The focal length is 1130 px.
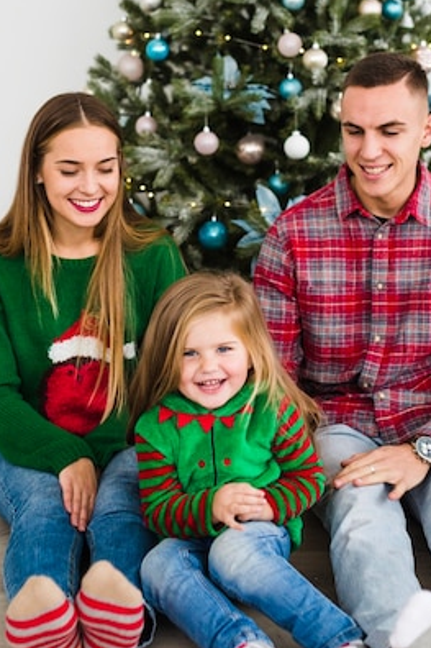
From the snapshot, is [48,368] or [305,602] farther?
[48,368]

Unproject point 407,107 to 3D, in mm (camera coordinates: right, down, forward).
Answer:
(346, -390, 2031)

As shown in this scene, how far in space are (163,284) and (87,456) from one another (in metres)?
0.37

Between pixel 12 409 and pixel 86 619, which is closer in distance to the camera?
pixel 86 619

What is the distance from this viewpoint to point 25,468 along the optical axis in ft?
6.81

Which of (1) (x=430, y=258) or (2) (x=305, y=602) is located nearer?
(2) (x=305, y=602)

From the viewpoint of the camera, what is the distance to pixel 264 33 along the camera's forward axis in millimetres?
2902

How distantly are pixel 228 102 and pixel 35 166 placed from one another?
2.45 ft

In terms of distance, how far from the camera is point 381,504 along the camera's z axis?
6.27 feet

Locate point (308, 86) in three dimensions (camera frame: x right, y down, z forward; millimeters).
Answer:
(232, -590, 2805)

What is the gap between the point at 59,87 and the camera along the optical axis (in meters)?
3.95

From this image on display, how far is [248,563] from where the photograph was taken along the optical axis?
5.66 ft

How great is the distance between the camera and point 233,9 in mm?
2875

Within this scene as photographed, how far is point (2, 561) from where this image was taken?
7.02 ft

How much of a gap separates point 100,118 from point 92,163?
0.30 ft

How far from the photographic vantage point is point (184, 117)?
2819 millimetres

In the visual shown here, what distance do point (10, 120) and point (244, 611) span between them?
2.52 metres

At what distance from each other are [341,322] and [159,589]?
656 millimetres

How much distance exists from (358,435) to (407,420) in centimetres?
10

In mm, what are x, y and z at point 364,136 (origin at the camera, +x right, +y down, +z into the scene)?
(269, -337, 2036)

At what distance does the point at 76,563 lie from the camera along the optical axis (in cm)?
189
